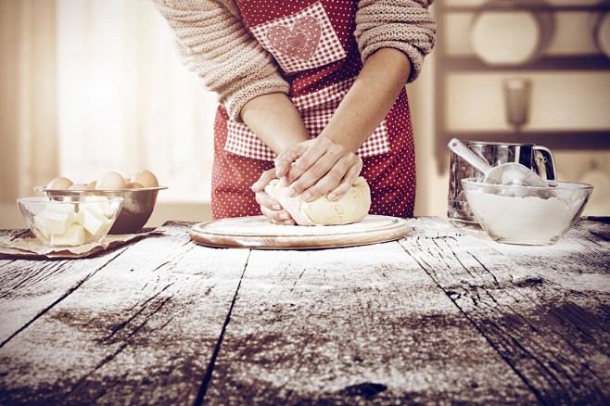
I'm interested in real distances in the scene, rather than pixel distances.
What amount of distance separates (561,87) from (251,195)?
2508 millimetres

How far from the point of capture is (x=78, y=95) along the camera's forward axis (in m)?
3.97

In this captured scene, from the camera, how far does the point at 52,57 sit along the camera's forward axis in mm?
3959

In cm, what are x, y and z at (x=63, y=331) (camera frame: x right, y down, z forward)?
(-22, 12, 53)

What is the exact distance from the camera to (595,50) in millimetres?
3324

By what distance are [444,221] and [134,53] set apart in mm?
3103

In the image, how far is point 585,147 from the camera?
331 cm

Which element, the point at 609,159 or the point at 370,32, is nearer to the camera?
the point at 370,32

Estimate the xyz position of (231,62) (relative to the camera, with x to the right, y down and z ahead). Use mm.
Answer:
(-179, -340, 1398)

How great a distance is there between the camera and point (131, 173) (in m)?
3.89

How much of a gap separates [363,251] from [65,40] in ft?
12.0

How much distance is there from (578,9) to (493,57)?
1.75 ft

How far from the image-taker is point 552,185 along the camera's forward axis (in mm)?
1051

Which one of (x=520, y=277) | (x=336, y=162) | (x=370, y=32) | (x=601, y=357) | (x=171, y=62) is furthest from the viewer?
(x=171, y=62)

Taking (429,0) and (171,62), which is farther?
(171,62)

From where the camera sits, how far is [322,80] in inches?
60.1

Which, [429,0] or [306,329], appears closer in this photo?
[306,329]

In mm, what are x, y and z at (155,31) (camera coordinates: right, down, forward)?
(-997, -1139, 3844)

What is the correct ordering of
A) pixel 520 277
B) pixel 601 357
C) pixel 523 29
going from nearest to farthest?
1. pixel 601 357
2. pixel 520 277
3. pixel 523 29

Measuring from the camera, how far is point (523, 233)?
972 millimetres

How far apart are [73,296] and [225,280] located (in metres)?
0.18

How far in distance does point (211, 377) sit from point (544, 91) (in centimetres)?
341

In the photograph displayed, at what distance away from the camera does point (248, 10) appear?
144cm
